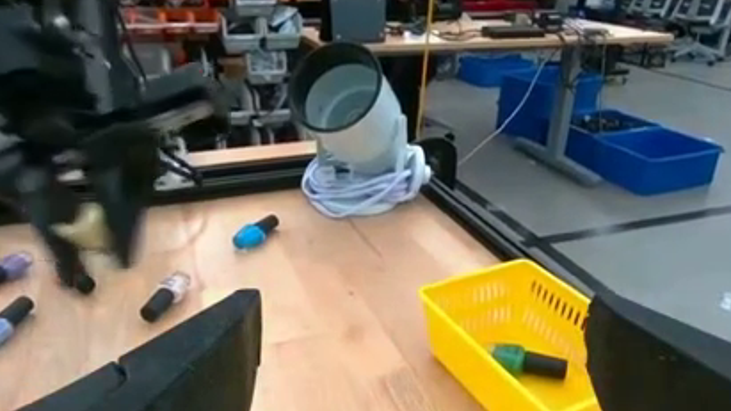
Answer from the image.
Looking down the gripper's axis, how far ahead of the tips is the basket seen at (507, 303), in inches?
13.2 inches
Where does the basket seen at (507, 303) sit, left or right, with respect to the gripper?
right
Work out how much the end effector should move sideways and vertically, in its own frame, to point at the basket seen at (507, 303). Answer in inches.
right: 4.4 inches / down: 7.3 inches
